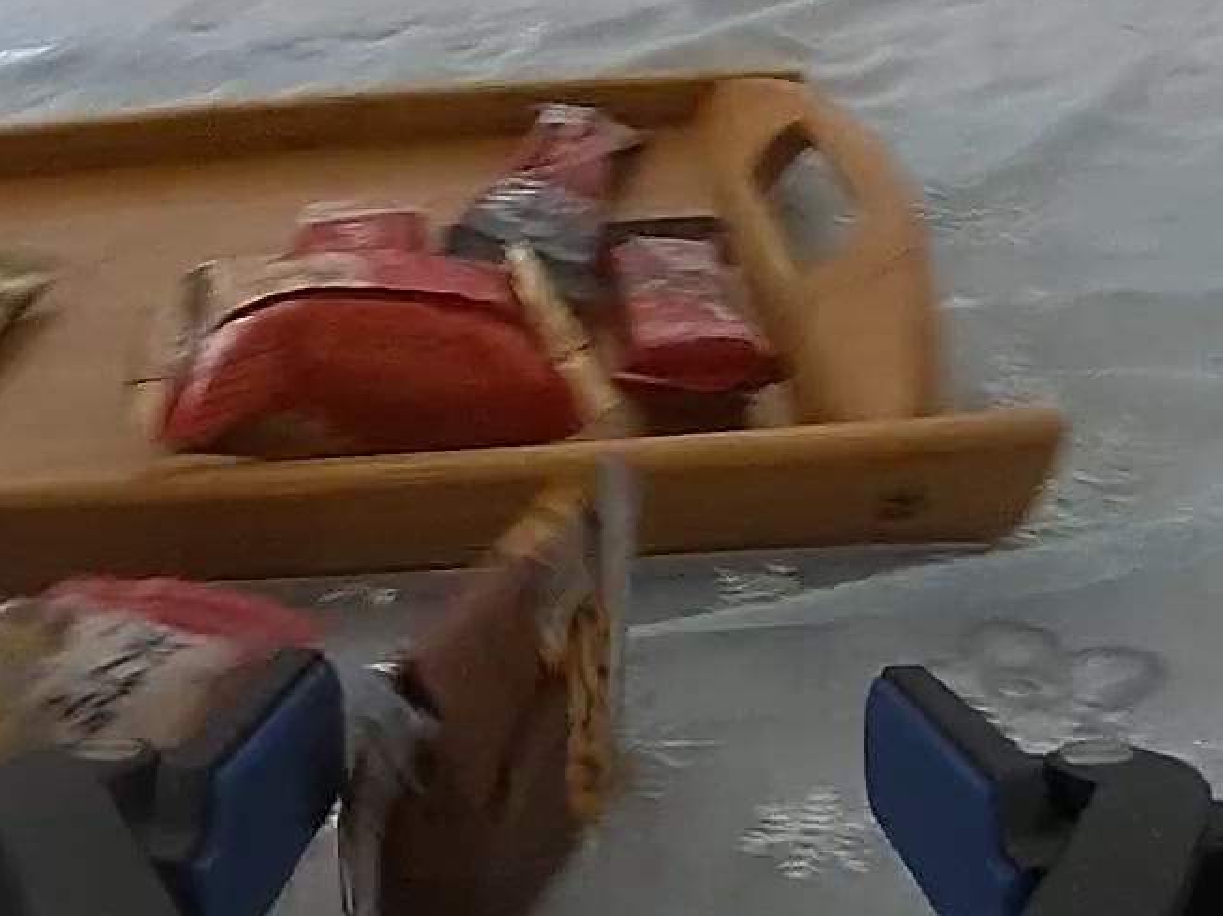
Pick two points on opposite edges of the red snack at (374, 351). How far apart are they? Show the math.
Physical size: about 7.0 cm
Edge pixels: (172, 358), (542, 347)
Size in the image = sqrt((542 - 172)^2 + (358 - 347)^2) = 370 px
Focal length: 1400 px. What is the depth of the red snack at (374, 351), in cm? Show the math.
Distance = focal length * physical size / size in the image = 1400 * 7.0 / 370 = 26.5 cm
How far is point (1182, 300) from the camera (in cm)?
32.9
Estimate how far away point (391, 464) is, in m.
0.238
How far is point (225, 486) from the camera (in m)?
0.233
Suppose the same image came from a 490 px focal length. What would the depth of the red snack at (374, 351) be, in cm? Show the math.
Distance = focal length * physical size / size in the image = 490 * 7.0 / 370 = 9.3 cm
